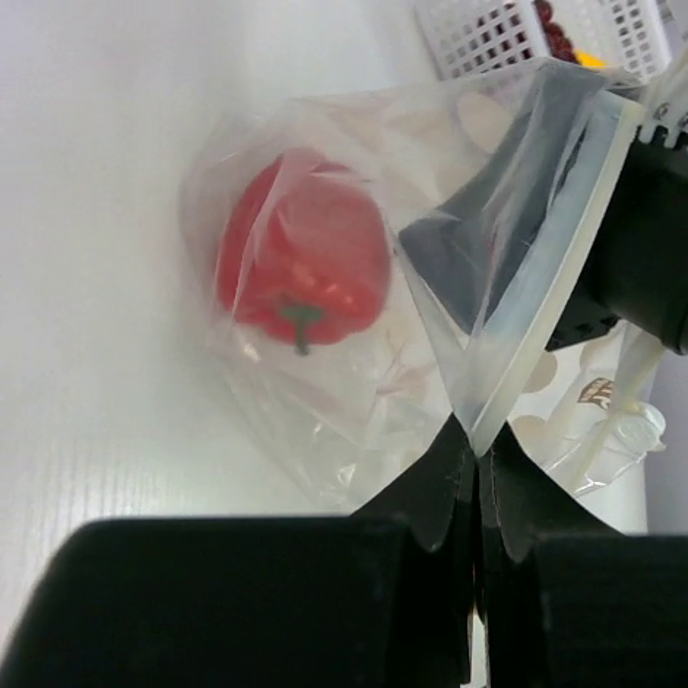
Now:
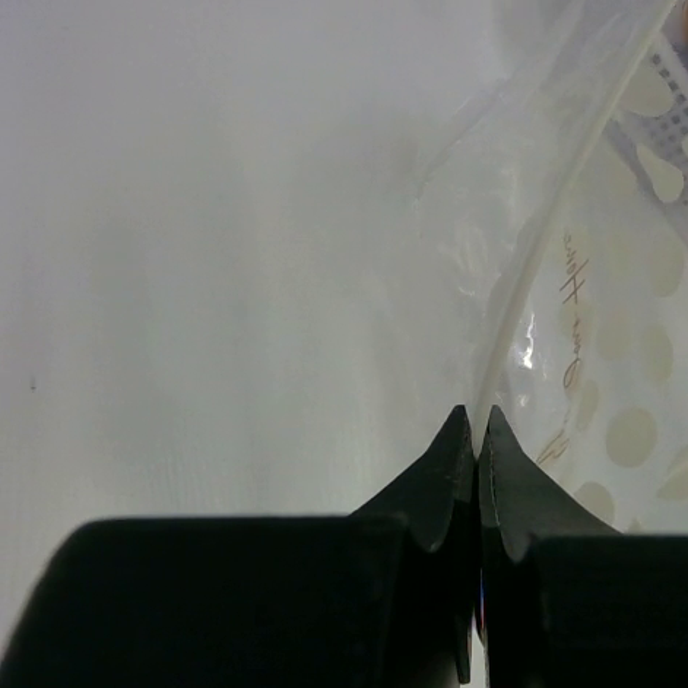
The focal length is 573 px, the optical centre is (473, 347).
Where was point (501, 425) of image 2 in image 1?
on the gripper
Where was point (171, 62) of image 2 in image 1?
out of view
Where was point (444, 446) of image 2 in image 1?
on the gripper
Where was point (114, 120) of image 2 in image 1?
out of view
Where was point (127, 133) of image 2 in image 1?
out of view
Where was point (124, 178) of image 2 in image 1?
out of view
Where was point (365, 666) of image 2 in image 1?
on the gripper
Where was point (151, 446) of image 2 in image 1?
out of view
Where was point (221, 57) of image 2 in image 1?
out of view
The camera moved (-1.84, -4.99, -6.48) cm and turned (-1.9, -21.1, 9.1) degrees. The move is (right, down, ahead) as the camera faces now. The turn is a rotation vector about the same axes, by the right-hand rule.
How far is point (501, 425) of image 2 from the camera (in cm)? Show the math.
In image 1: it moves with the camera, so can't triangulate
Estimated depth ≈ 13.1 cm
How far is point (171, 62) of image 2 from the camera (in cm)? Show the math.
In image 1: out of view, so can't triangulate
Estimated depth ≈ 31.9 cm
